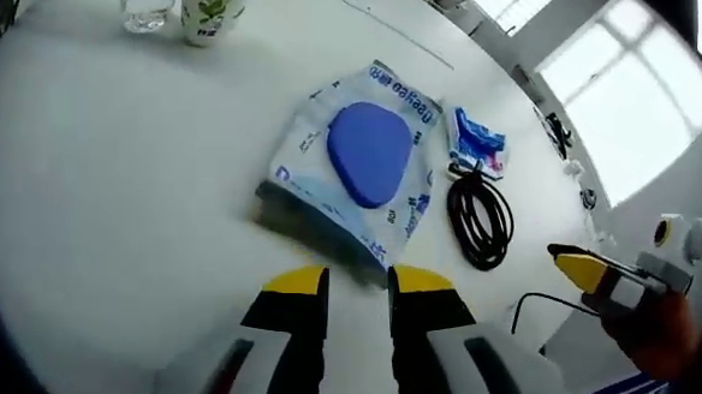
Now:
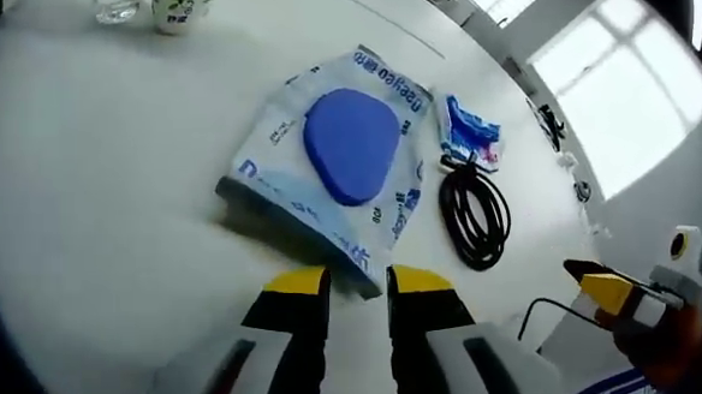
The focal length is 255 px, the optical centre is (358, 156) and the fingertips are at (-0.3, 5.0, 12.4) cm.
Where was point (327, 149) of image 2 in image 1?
[349, 157]
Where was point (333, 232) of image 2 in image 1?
[356, 231]
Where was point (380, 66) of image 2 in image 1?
[394, 80]
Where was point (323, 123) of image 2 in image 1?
[345, 133]
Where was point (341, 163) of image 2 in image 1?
[361, 170]
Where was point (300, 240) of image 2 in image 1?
[331, 237]
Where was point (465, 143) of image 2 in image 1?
[472, 152]
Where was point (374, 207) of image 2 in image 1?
[389, 209]
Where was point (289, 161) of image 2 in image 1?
[316, 167]
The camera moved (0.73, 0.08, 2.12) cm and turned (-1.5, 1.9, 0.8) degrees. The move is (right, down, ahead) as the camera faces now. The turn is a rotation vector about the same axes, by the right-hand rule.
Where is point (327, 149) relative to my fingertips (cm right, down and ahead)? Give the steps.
Same point in image 1: (349, 157)
Lens distortion: too large to triangulate
Estimated depth ≈ 16.9 cm
Right of the camera = (x - centre x) × depth / focal length = (327 - 358) × 16.9 / 255 = -2.1 cm
Down from the camera = (y - centre y) × depth / focal length = (149 - 156) × 16.9 / 255 = -0.5 cm
Offset = (right, down, depth) - fingertips = (-2.1, -0.5, 16.9) - (-0.3, 5.0, 12.4) = (-1.8, -5.5, 4.5) cm
Between the fingers? no
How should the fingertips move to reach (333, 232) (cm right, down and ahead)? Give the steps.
Same point in image 1: (356, 231)
Lens distortion: small
Without the rotation = (356, 231) rotated by (1.5, -1.9, -0.8) degrees = (349, 224)
Parallax in x = 349 - 333 = 16 px
Pixels from centre = 349 - 358 = -9 px
Depth = (focal length × move right - pixels from centre × move ahead) / parallax = (255 × 0.73 - (-9) × 2.12) / 16 = (186.15 - (-19.08)) / 16 = 205.23 / 16 = 12.8 cm
Right of the camera ≈ -1.3 cm
Down from the camera ≈ 4.0 cm
Offset = (right, down, depth) - fingertips = (-1.3, 4.0, 12.8) - (-0.3, 5.0, 12.4) = (-1.0, -1.0, 0.4) cm
Between the fingers? maybe
